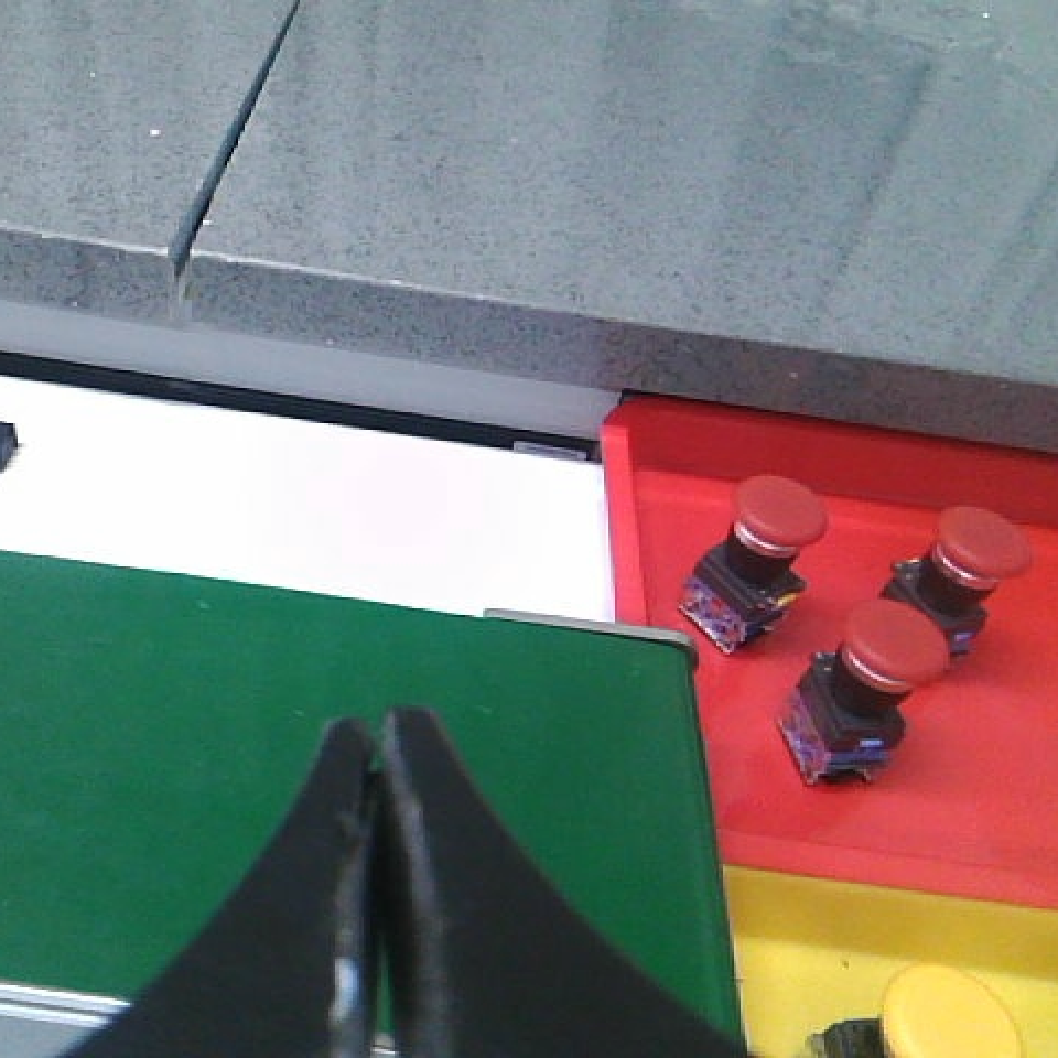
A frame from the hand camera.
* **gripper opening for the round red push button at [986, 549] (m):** 0.035
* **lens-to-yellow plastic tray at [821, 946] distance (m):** 0.387
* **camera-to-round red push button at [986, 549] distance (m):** 0.433
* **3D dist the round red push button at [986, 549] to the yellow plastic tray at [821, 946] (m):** 0.168
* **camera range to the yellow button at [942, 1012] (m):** 0.299
